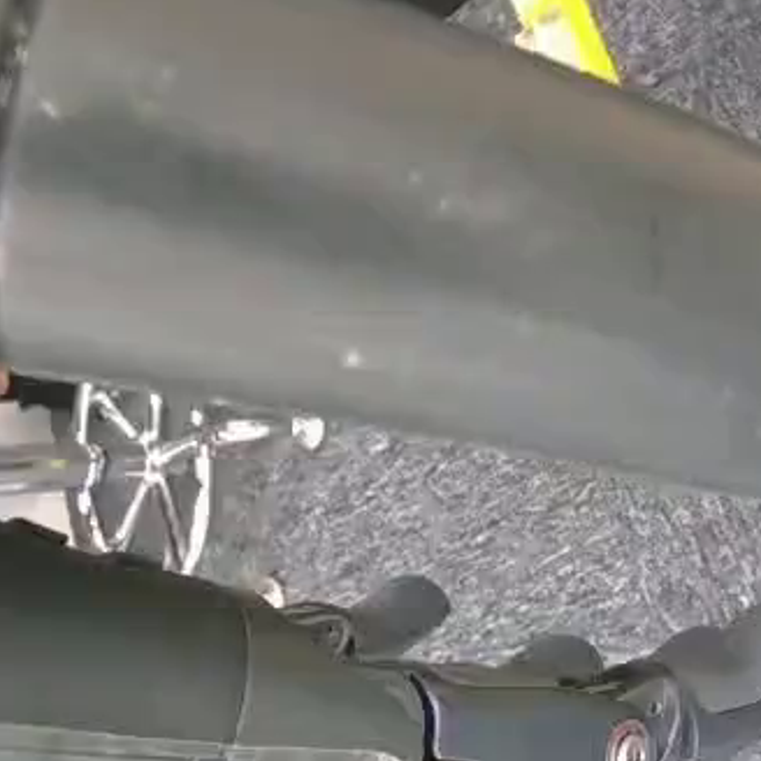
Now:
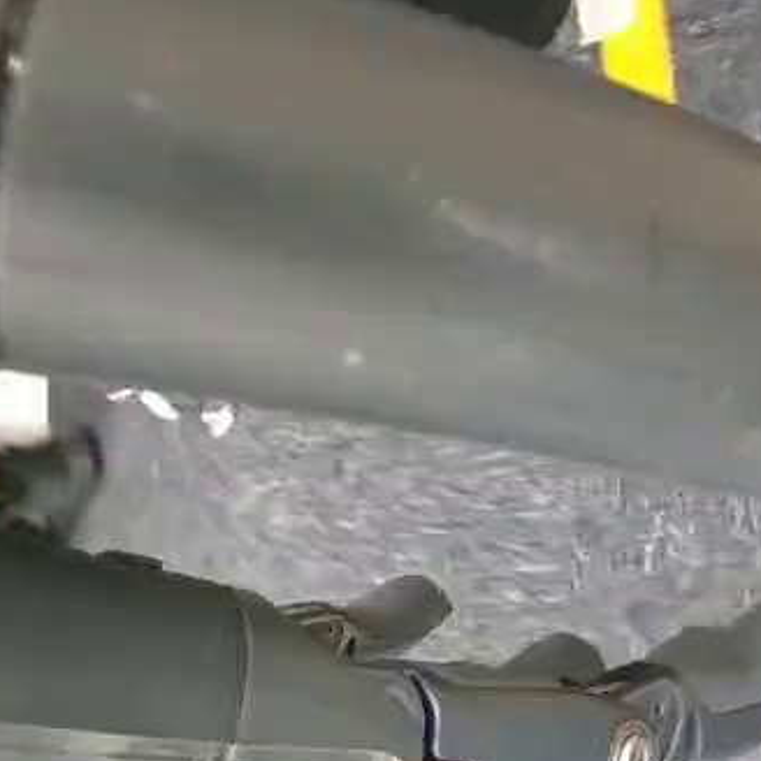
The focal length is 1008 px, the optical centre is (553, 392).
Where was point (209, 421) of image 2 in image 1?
hidden
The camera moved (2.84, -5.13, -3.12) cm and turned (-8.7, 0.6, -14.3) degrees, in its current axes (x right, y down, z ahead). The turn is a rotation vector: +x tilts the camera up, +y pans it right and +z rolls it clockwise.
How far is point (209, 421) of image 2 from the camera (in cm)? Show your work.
In image 1: hidden, so can't triangulate
Estimated depth ~ 109.2 cm
